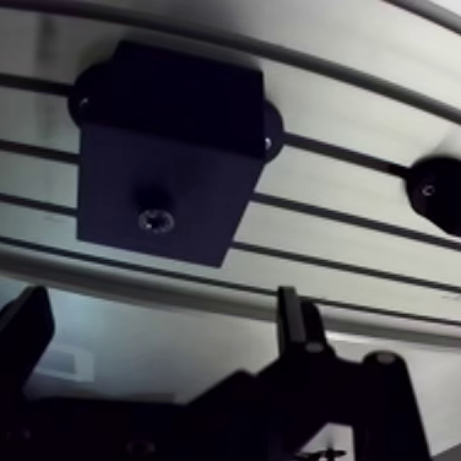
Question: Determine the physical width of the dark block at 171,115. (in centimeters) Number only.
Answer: 7.3

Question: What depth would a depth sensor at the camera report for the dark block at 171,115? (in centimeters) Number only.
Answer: 18.4

